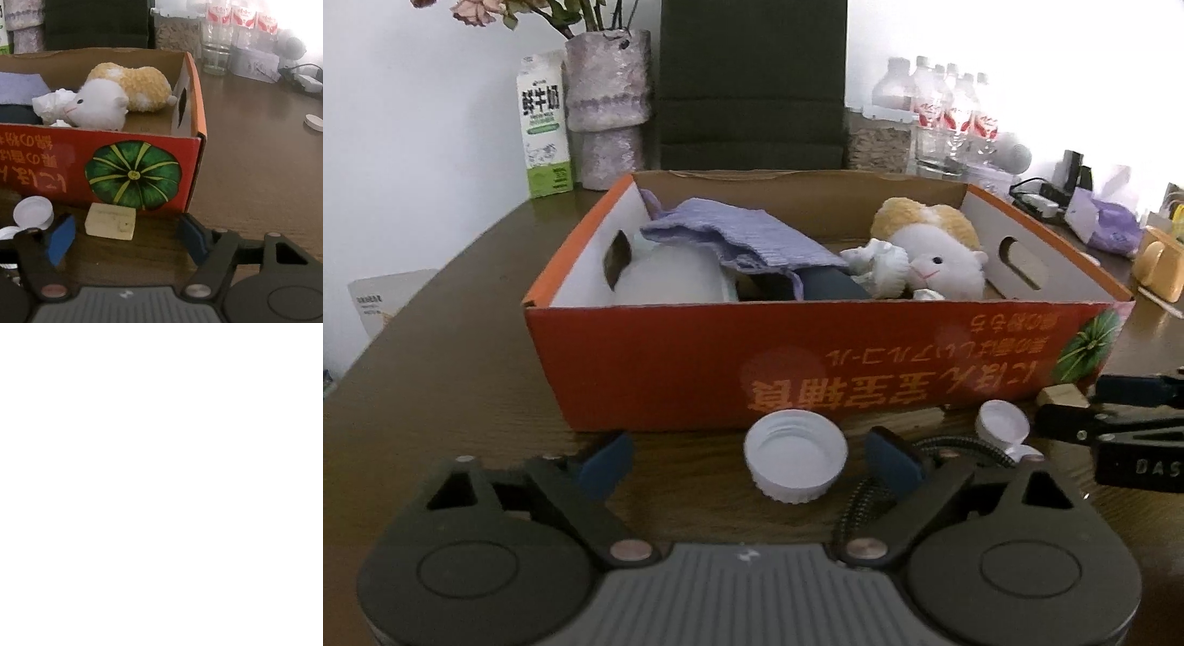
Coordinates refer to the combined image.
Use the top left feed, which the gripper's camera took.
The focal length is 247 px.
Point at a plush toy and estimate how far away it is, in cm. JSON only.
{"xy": [124, 97], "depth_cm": 23.4}
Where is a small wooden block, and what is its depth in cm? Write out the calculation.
Position in the image: (111, 221)
Edges: (86, 218), (135, 224)
Size in pixels = sqrt((135 - 86)^2 + (224 - 218)^2) = 49 px
True size ≈ 3.4 cm
Depth = focal length * true size / size in pixels = 247 * 3.4 / 49 = 17.1 cm
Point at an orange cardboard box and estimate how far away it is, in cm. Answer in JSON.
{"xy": [2, 154], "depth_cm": 16.1}
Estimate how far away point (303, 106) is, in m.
0.363
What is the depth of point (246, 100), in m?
0.366
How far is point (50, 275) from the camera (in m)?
0.062
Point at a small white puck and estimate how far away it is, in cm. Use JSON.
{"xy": [315, 122], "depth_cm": 29.5}
